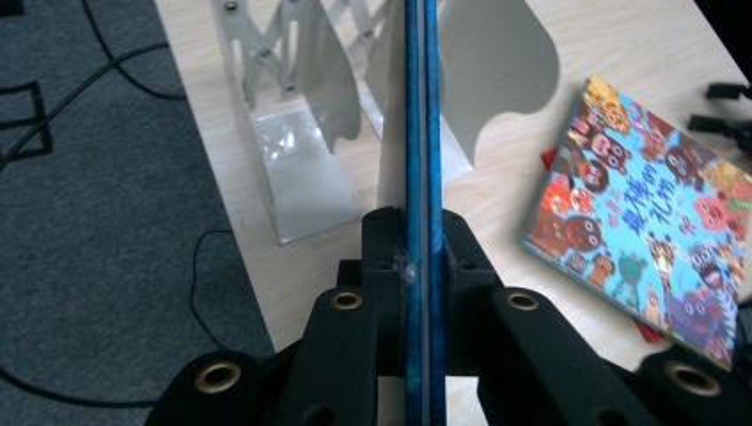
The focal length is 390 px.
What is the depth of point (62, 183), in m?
0.914
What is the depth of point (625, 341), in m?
0.423
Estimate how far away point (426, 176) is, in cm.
9.1
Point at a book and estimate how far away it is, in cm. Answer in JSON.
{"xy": [637, 226], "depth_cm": 43.2}
